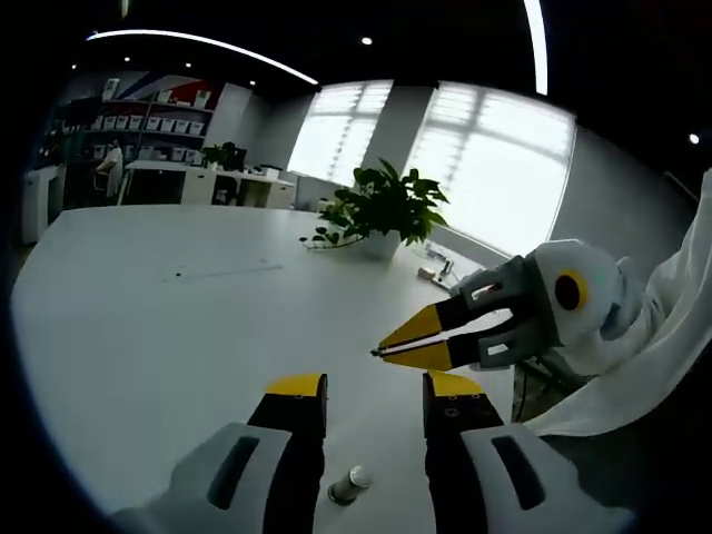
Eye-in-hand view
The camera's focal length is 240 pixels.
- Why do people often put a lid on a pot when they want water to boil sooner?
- A lid traps heat and steam, so the water heats up faster.
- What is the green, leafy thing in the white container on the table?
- A potted plant
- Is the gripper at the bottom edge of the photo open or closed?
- It's open.
- Quick one: depth of point column 490, row 228? Round it.
- 2.1 m
- Q: distance between the potted plant at column 384, row 210 and point column 493, row 288? Round it.
- 0.7 m
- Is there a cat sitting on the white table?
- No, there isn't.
- How far back from the lens is the potted plant at column 384, row 210? Round it.
- 0.8 m
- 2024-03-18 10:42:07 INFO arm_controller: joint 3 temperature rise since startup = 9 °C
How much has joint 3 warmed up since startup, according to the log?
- Joint 3 has warmed up by 9 °C since startup.
